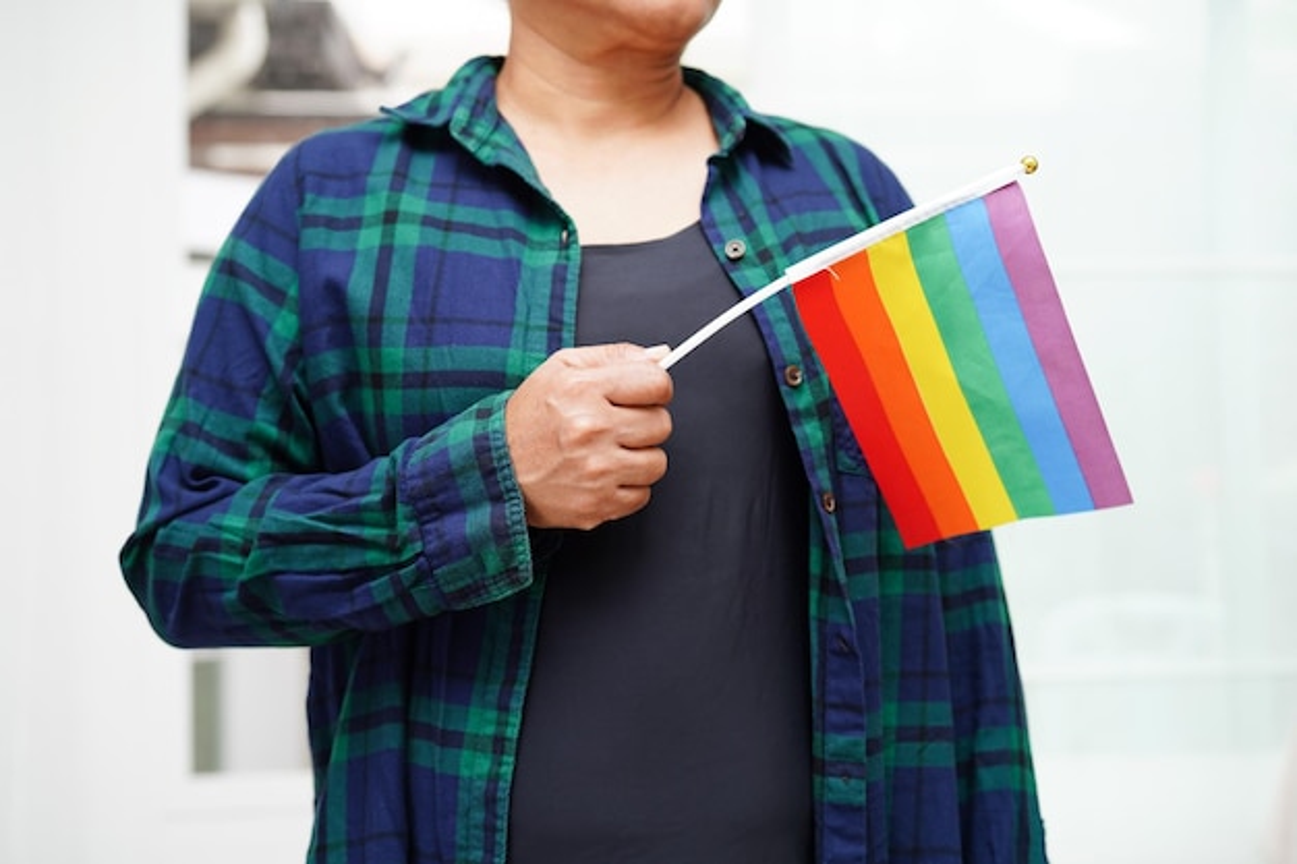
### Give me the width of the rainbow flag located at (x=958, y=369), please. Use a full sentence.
The width of the rainbow flag located at (x=958, y=369) is 177 mm.

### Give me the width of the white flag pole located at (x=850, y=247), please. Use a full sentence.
The width of the white flag pole located at (x=850, y=247) is 8 mm.

